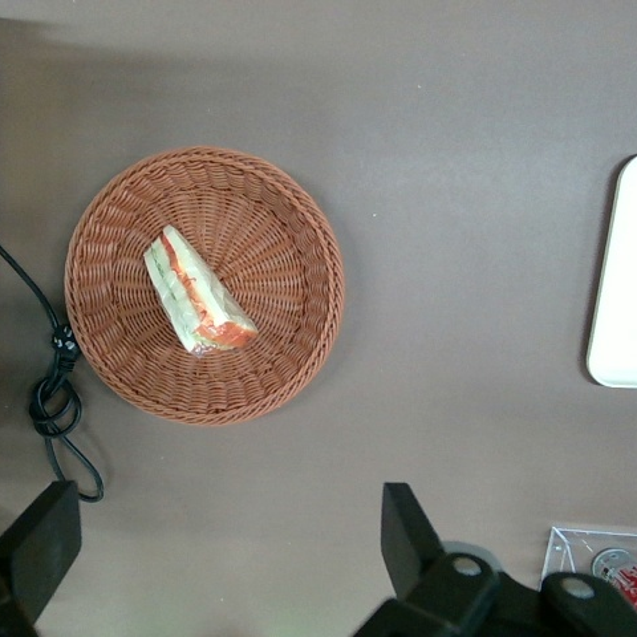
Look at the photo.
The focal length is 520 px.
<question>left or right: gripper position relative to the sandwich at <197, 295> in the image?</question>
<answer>right</answer>
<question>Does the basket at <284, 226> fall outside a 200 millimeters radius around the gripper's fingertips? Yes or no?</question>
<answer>yes</answer>
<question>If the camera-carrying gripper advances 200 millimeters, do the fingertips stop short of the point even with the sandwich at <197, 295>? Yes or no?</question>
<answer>yes</answer>
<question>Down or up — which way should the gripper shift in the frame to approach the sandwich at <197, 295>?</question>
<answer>up</answer>
